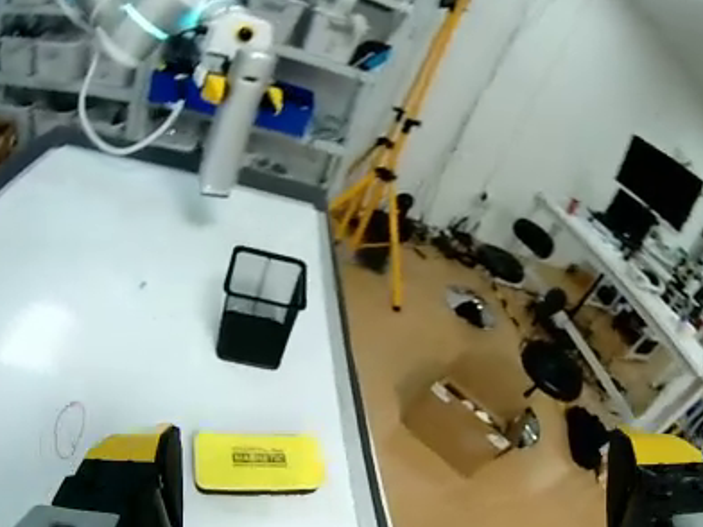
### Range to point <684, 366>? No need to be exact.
around 1.1 meters

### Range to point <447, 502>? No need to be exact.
around 1.1 meters

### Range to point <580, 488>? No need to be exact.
around 1.3 meters

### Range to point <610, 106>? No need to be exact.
around 2.5 meters

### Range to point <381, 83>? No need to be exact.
around 2.2 meters

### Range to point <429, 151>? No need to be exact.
around 2.6 meters

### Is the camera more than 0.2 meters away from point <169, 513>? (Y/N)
N

